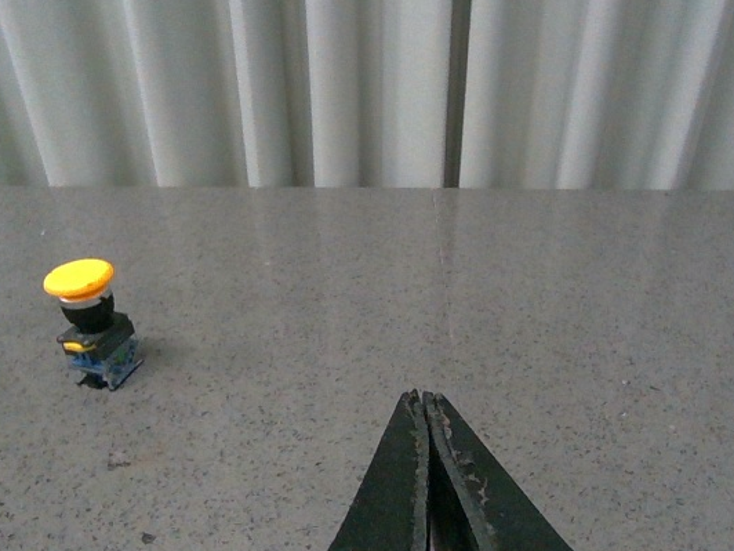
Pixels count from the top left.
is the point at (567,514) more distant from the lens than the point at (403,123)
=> No
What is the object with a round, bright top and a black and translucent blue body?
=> It is a push-button switch.
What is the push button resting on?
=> A speckled grey surface.
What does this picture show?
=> A push button with a yellow cap lies on a speckled grey surface in front of a pale, ridged backdrop, with dark gripper jaws at the bottom edge.
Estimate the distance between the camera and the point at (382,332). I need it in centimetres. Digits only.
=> 39.4
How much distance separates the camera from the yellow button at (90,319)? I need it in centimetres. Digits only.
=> 31.8
